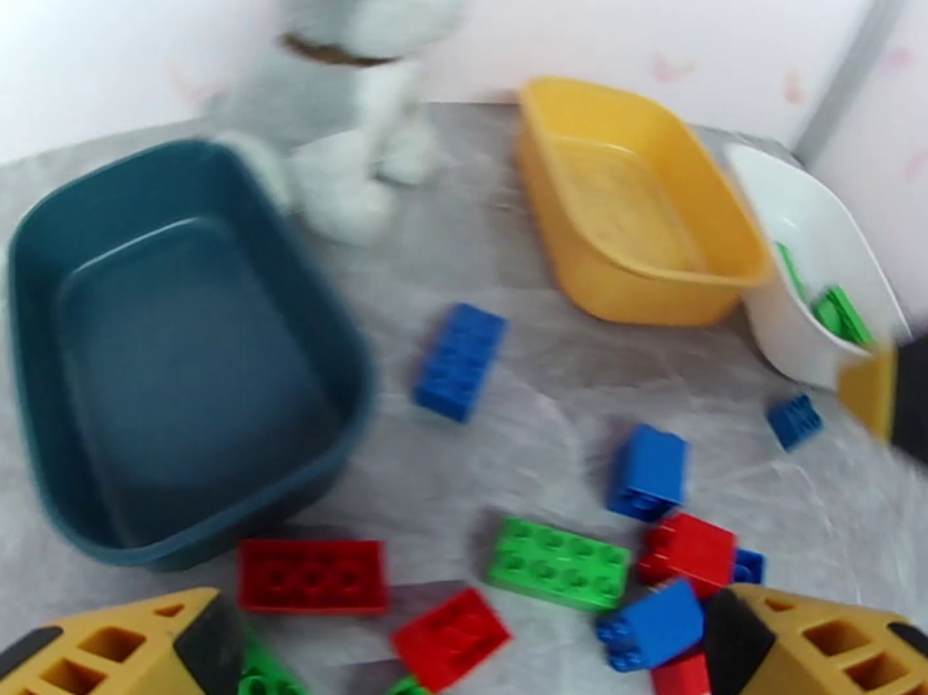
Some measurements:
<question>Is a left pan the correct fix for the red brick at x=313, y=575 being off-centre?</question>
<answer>Yes.</answer>
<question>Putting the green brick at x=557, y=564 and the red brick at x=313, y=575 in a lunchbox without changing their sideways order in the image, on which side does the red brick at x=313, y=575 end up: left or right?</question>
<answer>Left.</answer>
